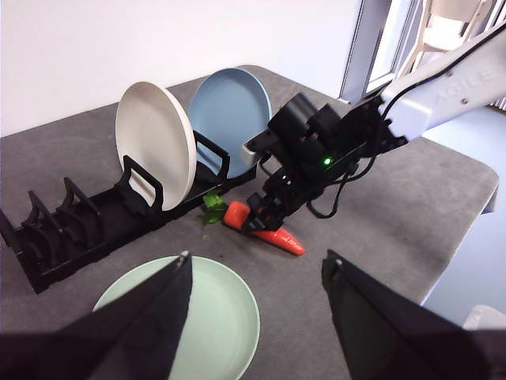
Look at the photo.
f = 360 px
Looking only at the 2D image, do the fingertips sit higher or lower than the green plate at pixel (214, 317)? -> Higher.
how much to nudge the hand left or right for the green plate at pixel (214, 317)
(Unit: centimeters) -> Left: 5.7 cm.
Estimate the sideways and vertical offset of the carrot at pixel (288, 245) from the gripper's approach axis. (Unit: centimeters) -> Right: 4.6 cm, then down: 19.7 cm.
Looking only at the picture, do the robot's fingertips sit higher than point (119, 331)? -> Yes.
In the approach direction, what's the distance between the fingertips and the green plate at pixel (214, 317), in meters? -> 0.261 m.
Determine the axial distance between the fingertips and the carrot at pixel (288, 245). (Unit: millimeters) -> 368 mm.
